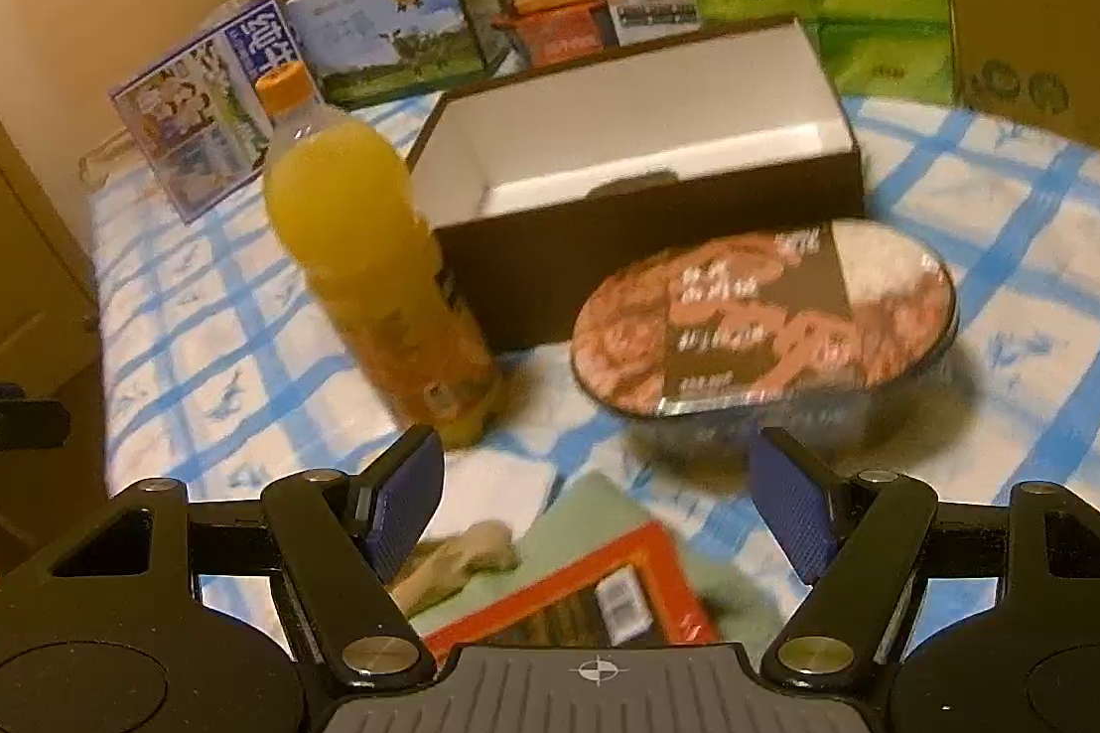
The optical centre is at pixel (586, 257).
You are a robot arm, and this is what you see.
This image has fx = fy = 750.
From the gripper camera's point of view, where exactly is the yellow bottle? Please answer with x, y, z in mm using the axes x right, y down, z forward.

[-144, -42, 393]

